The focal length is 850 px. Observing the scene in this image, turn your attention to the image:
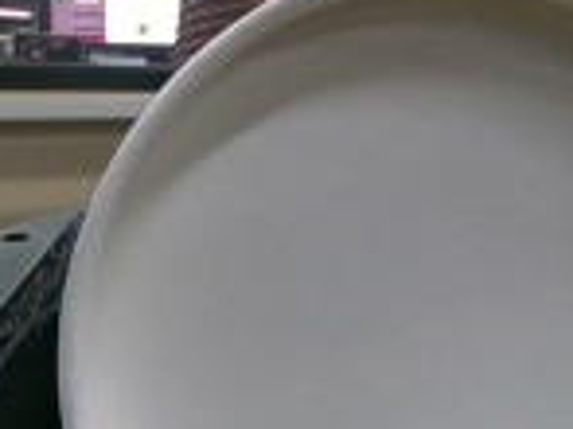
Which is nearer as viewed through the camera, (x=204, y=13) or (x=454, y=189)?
(x=454, y=189)

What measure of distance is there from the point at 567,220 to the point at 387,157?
1.9 cm

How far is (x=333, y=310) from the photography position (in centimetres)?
8.3

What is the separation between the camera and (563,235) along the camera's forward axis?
83mm

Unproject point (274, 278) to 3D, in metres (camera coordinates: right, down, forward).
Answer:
(-0.001, 0.006, 0.084)

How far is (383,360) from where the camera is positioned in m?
0.083

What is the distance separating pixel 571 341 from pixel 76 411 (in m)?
0.048

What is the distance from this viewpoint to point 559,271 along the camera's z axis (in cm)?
8.3

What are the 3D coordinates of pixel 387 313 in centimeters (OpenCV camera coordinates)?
(1.0, 1.0, 8.3)

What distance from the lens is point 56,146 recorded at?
64.05 inches

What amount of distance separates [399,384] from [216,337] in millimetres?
19

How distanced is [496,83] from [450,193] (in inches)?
0.46

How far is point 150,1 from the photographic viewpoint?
2.089 metres

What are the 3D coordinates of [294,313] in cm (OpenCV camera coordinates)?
(0.1, 1.0, 8.3)

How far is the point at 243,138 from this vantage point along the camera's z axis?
0.275 ft

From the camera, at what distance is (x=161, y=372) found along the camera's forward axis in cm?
8.3

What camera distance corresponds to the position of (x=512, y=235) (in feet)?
0.274

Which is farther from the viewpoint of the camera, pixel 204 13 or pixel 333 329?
pixel 204 13

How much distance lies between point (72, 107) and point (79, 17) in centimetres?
49.2

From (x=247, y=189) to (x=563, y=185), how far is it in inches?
1.23
